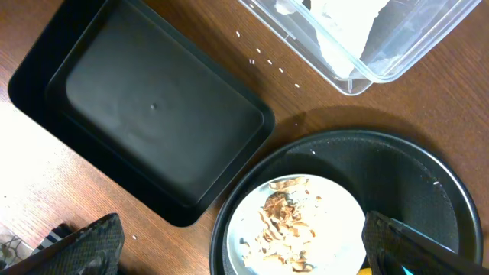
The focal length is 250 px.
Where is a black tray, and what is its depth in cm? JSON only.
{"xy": [118, 85], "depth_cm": 32.3}
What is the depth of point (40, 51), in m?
0.288
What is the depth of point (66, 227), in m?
0.350
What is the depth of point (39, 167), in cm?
33.8
